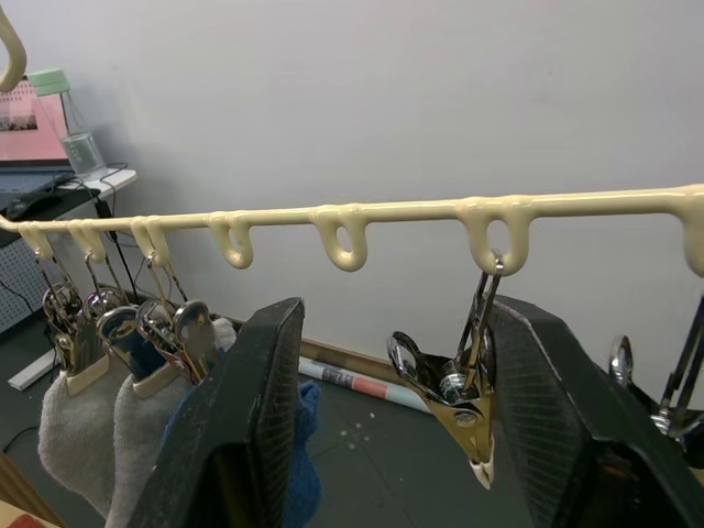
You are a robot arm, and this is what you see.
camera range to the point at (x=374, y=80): 811 millimetres.
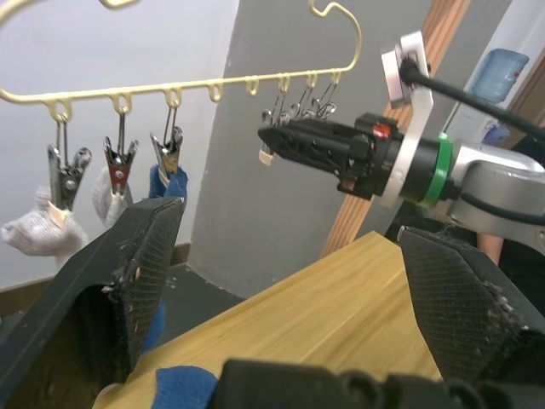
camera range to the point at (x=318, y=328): 418 millimetres.
